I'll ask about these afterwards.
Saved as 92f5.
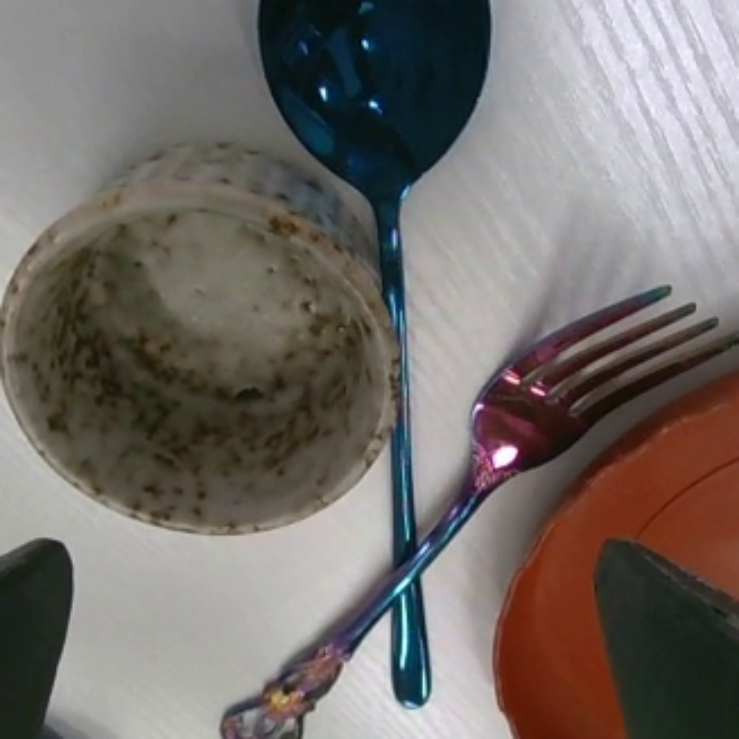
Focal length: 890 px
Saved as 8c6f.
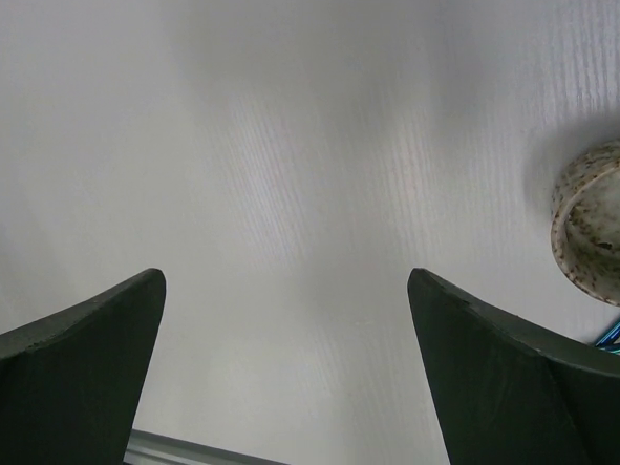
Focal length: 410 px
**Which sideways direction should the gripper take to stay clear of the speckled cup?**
left

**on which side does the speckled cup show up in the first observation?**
left

